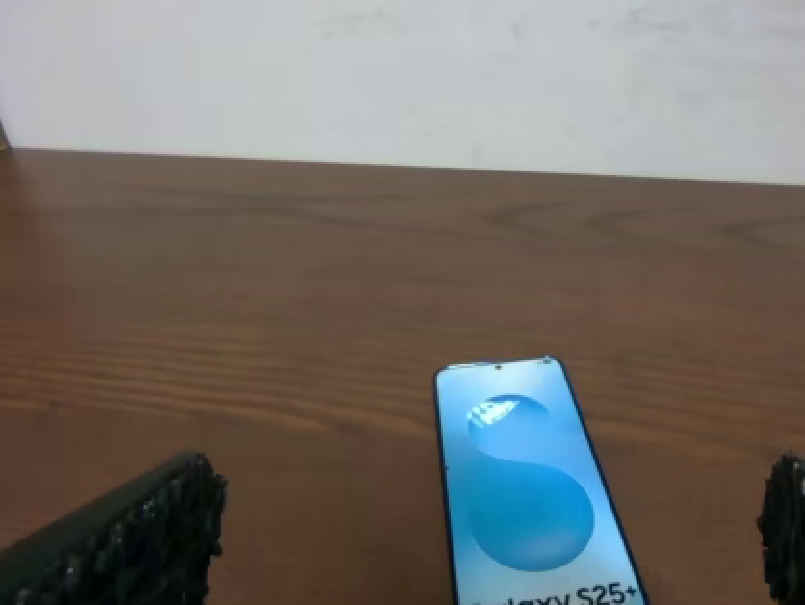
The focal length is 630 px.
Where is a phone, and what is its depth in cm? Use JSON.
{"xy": [542, 561], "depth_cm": 25.6}
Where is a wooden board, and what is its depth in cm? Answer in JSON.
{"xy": [149, 305], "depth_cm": 41.5}
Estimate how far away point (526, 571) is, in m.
0.253
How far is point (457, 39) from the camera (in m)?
0.558
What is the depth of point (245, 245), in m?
0.485
